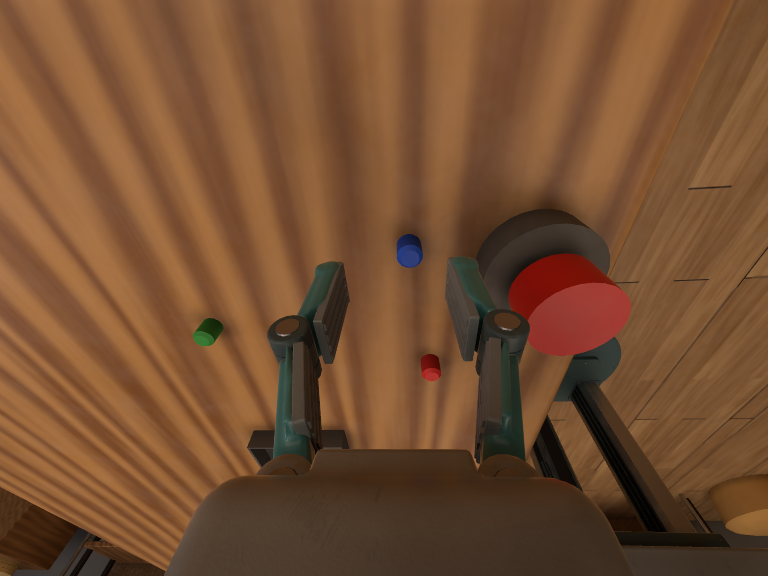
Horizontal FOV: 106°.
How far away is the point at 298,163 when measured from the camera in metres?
0.202

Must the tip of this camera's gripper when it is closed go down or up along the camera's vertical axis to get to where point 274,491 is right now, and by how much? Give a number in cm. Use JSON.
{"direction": "down", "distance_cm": 3.2}

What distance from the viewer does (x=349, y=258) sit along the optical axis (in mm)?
245

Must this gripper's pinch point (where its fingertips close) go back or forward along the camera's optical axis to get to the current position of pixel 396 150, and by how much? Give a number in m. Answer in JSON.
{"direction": "forward", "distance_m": 0.060}

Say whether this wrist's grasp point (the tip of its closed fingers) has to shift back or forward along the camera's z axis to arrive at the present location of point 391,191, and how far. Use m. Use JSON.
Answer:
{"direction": "forward", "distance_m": 0.075}

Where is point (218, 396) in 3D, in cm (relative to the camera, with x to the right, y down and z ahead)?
(-20.9, 13.7, 36.7)

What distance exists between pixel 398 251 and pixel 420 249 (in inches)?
0.65

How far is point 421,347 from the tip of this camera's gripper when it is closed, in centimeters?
18.1

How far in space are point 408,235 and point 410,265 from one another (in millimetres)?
25

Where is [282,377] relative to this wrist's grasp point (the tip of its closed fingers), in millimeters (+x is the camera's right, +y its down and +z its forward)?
(-39, 26, -41)

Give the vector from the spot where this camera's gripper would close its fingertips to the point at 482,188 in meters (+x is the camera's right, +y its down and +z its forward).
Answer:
(0.065, -0.075, 0.072)

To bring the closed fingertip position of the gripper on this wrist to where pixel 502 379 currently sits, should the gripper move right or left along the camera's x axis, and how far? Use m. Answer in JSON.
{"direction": "right", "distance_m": 0.027}

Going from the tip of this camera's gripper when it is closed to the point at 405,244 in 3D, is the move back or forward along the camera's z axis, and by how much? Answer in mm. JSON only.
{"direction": "forward", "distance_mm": 81}

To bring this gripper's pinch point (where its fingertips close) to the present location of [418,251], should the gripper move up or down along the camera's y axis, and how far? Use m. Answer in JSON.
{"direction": "up", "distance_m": 0.031}

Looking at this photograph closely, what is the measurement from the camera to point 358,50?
16.6 cm

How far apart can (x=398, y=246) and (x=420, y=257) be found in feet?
0.064

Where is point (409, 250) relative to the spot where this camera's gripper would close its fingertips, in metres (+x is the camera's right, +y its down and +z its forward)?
(0.013, -0.031, 0.078)

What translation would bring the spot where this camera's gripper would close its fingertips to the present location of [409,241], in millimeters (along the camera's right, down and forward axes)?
(14, -39, 84)

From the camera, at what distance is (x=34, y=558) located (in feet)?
7.466

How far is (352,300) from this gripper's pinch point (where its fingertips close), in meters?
0.140
